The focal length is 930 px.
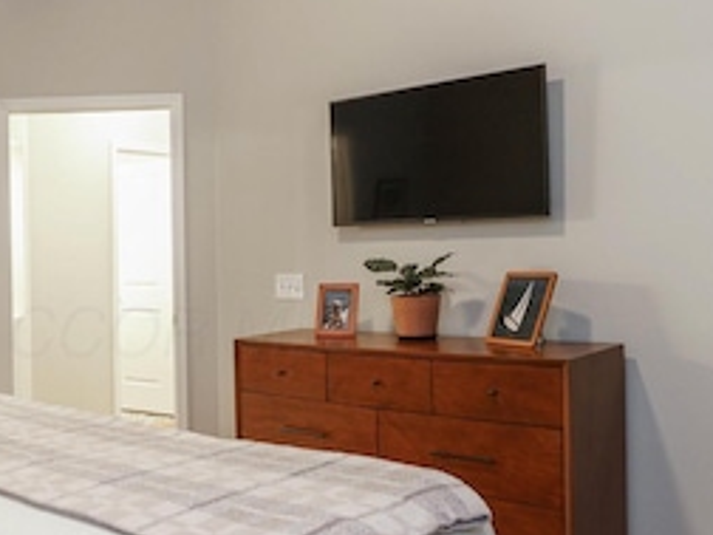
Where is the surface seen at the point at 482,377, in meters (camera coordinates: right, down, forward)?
(0.39, 0.36, 3.12)

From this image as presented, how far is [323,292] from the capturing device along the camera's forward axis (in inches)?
155

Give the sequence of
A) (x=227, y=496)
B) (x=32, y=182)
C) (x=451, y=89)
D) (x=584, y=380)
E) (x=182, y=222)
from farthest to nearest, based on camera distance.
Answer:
(x=32, y=182)
(x=182, y=222)
(x=451, y=89)
(x=584, y=380)
(x=227, y=496)

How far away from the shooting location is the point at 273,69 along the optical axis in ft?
14.5

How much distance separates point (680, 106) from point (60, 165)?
4.34 meters

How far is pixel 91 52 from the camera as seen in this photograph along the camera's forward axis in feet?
14.7

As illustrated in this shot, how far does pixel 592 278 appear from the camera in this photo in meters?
3.52

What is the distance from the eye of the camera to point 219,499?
5.23 ft

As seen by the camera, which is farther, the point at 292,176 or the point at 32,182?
the point at 32,182

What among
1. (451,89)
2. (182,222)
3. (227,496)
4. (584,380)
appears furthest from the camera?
(182,222)

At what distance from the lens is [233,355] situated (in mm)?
4153

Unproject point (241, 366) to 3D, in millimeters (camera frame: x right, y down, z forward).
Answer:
(-473, 405, 3762)

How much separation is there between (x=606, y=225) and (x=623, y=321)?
34 centimetres

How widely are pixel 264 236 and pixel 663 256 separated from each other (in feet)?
5.94

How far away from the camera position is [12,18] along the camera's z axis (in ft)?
14.7

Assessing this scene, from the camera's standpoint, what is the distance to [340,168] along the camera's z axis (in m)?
4.10

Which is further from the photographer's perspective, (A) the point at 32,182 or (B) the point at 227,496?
(A) the point at 32,182

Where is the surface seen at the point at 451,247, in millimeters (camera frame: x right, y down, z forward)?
(357, -72, 3865)

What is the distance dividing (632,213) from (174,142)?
2.17m

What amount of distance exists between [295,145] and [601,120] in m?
1.42

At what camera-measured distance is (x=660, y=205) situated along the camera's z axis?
3379 millimetres

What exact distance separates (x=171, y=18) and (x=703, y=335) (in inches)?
110

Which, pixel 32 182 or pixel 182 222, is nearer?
pixel 182 222
